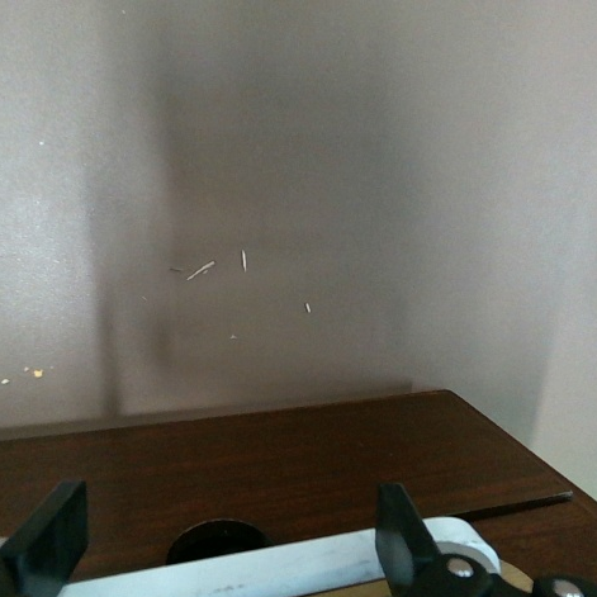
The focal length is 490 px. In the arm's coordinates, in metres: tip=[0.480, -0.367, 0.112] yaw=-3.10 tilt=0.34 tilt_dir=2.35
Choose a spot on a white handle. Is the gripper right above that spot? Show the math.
White handle: at (271, 571)
Going straight down, the gripper lands at: (194, 354)
Gap right in the image ≈ 0.007 m
Gap up in the image ≈ -0.007 m
Image right, in the arm's axes = (cos(yaw), sin(yaw)) = (cos(-3.10), sin(-3.10)) = (-0.999, -0.042)
Image up, in the arm's axes = (-sin(yaw), cos(yaw)) = (0.042, -0.999)
Move = gap right * image right + gap up * image up = 0.007 * (-0.999, -0.042) + (-0.007) * (0.042, -0.999) = (-0.007, 0.007) m
New position = tip + move = (0.480, -0.367) + (-0.007, 0.007) = (0.473, -0.360) m
Length of the move = sqrt((-0.007)^2 + 0.007^2) = 0.010 m
Lined up (within 0.02 m)? 0.010 < 0.02, so yes
